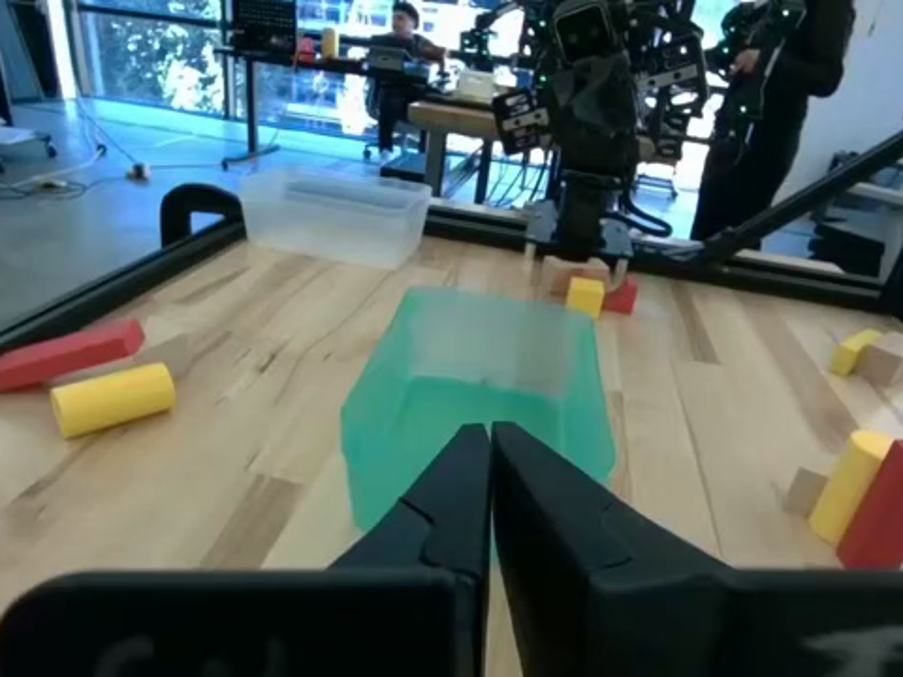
From the camera's view, would pushing the yellow block at (858,467) on its left side make it slide toward the yellow cylinder at (100,403)?
[A] yes [B] no
Answer: B
If the frame were rotated by one half-turn, where would the yellow cylinder at (100,403) sit relative to the yellow block at (858,467), right or left?
[A] right [B] left
Answer: A
